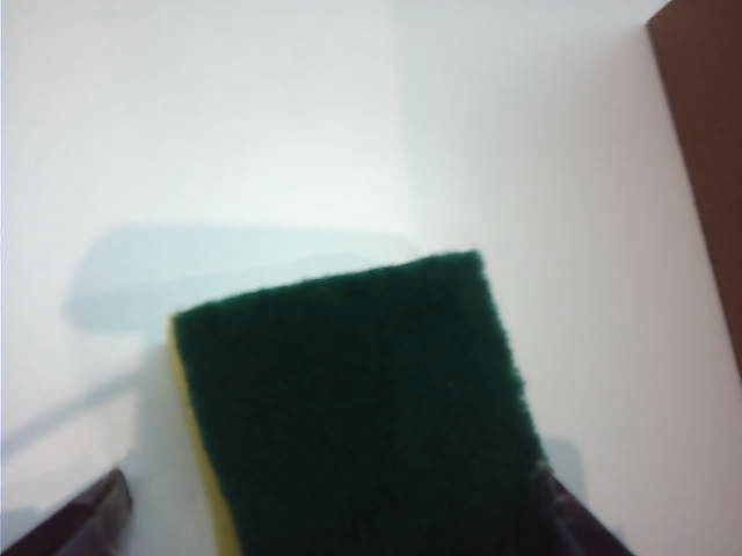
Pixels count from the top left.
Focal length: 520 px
In the direction the gripper is pointing, how far off is the sponge seen at (x=362, y=422)? Roughly is fine. about 1 centimetre
